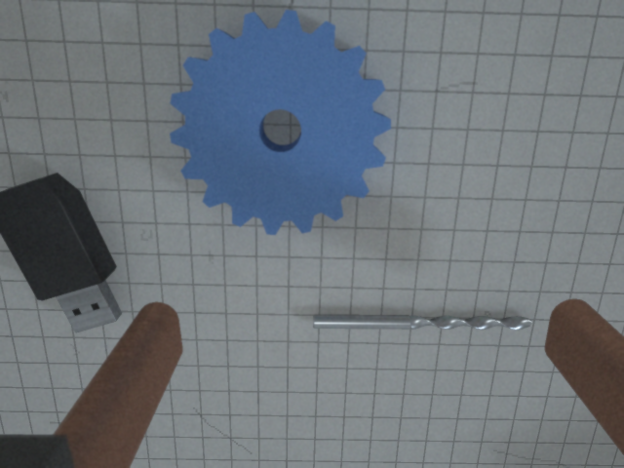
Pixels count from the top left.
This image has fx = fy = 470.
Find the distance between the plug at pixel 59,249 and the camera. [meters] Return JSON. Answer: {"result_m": 0.114}
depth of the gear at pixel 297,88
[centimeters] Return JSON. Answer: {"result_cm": 10.1}
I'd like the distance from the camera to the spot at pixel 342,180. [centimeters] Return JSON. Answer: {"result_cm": 10.8}
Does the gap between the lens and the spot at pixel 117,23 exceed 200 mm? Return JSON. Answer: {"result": false}
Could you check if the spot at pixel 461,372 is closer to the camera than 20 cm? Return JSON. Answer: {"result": true}
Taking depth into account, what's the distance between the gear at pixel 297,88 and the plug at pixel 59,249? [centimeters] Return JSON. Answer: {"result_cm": 6.9}
